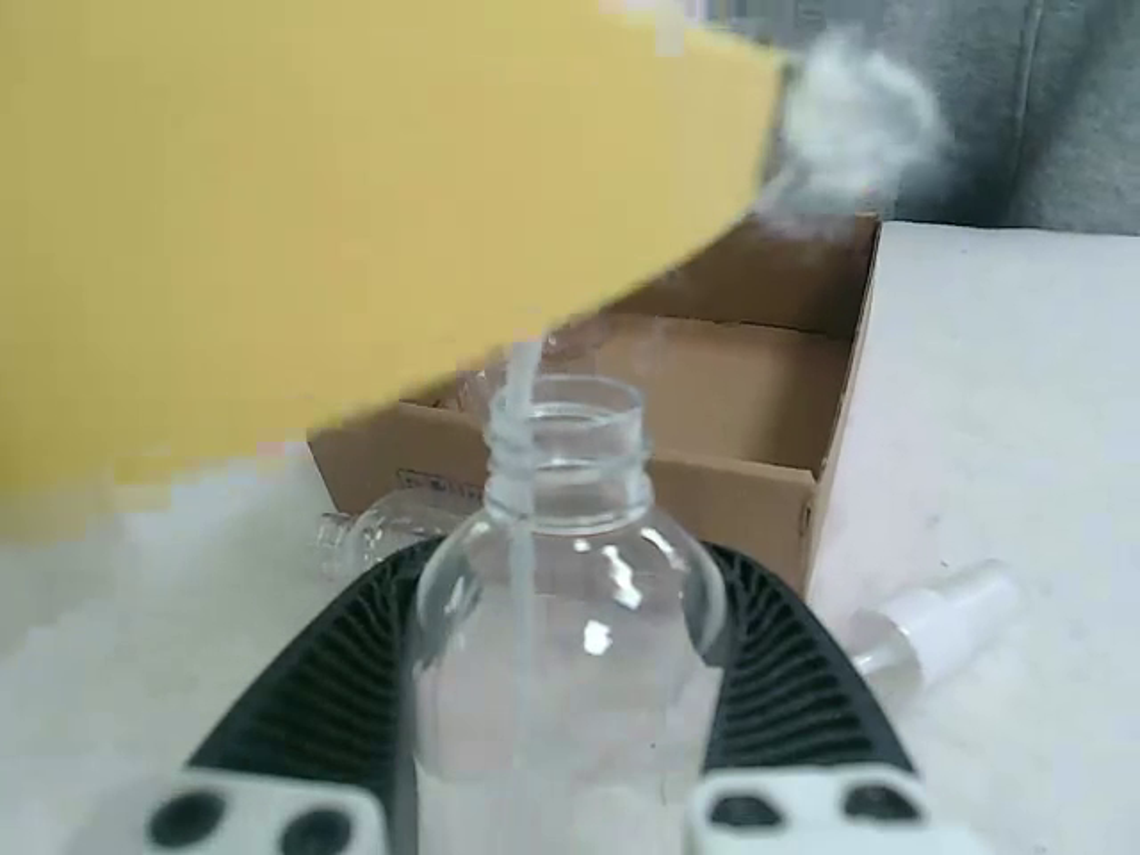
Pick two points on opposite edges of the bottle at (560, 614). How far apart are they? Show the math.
Real size ≈ 4.2 cm
Endpoints: (414, 614), (724, 614)
Size in the image = 724 - 414 = 310 px
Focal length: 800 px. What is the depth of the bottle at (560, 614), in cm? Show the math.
Depth = focal length * real size / size in the image = 800 * 4.2 / 310 = 10.8 cm
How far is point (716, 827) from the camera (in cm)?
7.3
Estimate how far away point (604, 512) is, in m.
0.11
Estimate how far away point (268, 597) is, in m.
0.24
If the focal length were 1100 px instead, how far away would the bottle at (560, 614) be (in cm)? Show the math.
Depth = focal length * real size / size in the image = 1100 * 4.2 / 310 = 14.9 cm
